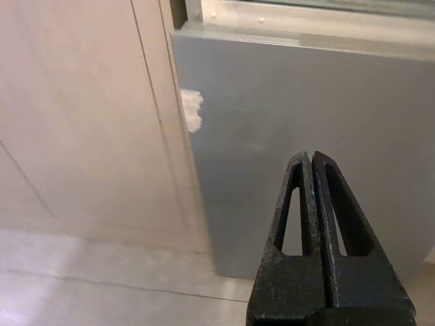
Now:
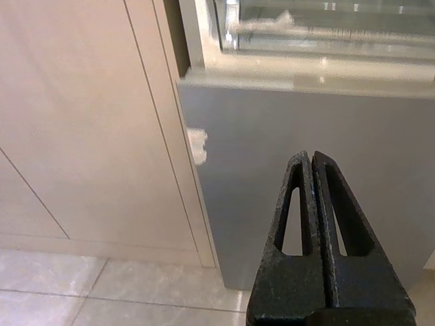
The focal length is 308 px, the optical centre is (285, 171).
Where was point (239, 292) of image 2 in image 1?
[230, 280]
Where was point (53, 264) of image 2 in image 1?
[34, 243]
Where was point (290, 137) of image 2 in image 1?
[292, 103]
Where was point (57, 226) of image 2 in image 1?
[39, 201]
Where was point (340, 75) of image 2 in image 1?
[350, 36]
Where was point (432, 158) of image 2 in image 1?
out of view
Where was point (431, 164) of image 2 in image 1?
out of view
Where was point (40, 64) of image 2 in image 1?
[20, 11]
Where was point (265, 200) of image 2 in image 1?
[262, 176]
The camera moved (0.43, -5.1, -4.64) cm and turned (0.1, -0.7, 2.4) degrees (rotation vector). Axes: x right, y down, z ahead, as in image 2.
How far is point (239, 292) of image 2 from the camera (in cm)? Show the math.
Same point in image 1: (230, 280)
Lens distortion: small
Corrected for the turn = (230, 280) rotated by (-0.1, 0.7, -2.4) degrees = (238, 283)
Parallax in y = 283 − 292 = -9 px, too small to triangulate
Estimated depth ≈ 99.6 cm
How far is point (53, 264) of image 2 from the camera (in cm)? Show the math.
Same point in image 1: (34, 243)
Lens distortion: too large to triangulate
Estimated depth ≈ 104.2 cm
